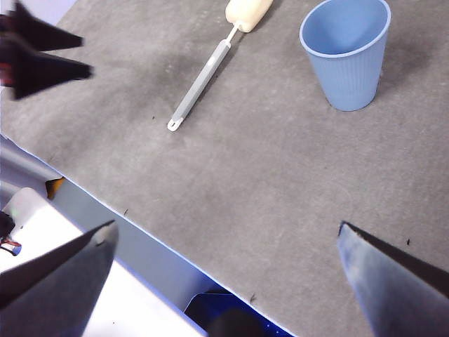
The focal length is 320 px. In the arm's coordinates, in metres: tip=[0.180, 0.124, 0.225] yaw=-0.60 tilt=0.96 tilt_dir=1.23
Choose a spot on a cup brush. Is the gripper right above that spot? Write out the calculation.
Cup brush: pixel (210, 67)
Going straight down, the gripper lands at: (304, 303)
Offset right in the image ≈ -0.102 m
Offset up in the image ≈ 0.337 m
Image right, in the arm's axes = (cos(yaw), sin(yaw)) = (cos(-0.60), sin(-0.60)) = (0.825, -0.565)
Image up, in the arm's axes = (-sin(yaw), cos(yaw)) = (0.565, 0.825)
Move = offset right × image right + offset up × image up = -0.102 × (0.825, -0.565) + 0.337 × (0.565, 0.825) = (0.106, 0.336) m
Target = tip + move = (0.180, 0.124) + (0.106, 0.336) = (0.286, 0.460) m
Distance to move = √(0.106² + 0.336²) = 0.352 m
Lined up (within 0.02 m)? 0.352 ≥ 0.02, so no
